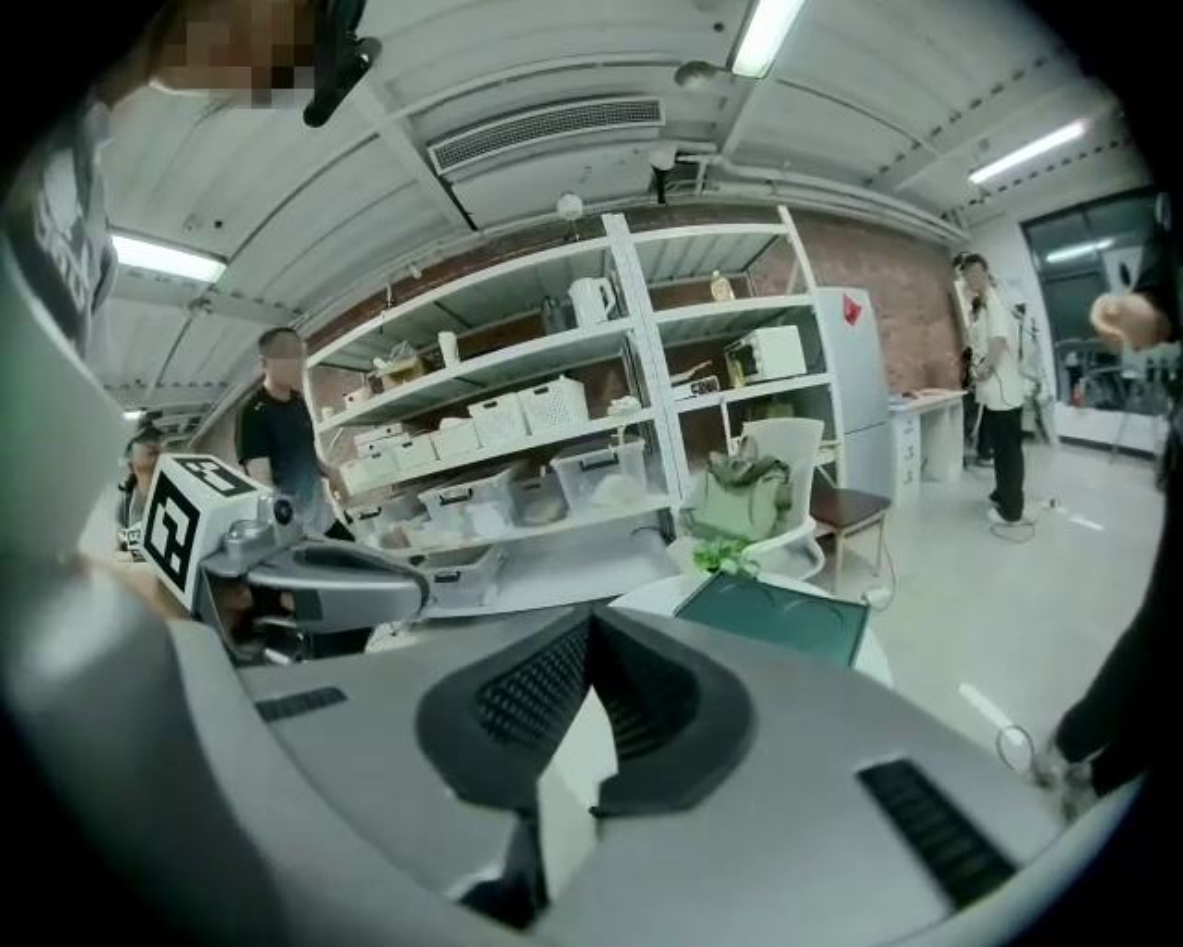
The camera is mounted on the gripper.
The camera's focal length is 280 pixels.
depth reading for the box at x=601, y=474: 1.24 m
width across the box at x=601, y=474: 0.37 m
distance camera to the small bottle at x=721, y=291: 1.19 m
